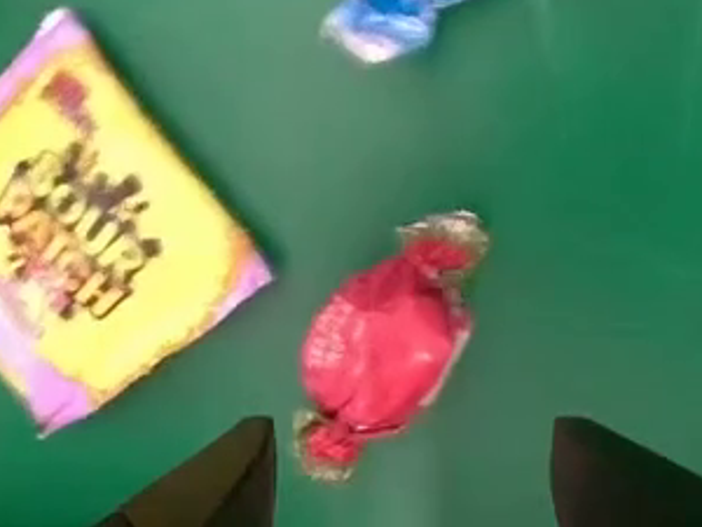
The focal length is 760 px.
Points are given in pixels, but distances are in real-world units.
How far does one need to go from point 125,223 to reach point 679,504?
0.13m

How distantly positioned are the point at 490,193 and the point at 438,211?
1.2 centimetres

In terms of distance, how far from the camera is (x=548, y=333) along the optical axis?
171 mm

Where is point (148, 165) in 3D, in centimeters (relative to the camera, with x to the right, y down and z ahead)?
(-4.5, -2.2, 16.9)

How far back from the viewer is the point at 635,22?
0.15m

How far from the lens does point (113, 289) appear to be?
175mm

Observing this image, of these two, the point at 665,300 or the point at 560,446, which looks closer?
the point at 560,446

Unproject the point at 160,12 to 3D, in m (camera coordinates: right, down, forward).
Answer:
(-0.043, -0.056, 0.173)

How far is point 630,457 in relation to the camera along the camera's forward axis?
0.09 m

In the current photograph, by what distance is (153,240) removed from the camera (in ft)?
0.56

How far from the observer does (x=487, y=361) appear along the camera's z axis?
0.17 metres

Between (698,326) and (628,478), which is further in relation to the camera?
(698,326)

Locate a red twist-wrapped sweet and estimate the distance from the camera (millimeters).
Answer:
(382,347), 154 millimeters

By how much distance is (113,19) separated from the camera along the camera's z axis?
0.17 metres

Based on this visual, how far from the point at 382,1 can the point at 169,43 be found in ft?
0.19

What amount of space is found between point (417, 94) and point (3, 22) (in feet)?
0.33

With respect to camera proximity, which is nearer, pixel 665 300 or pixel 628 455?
pixel 628 455

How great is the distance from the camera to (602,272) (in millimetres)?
166
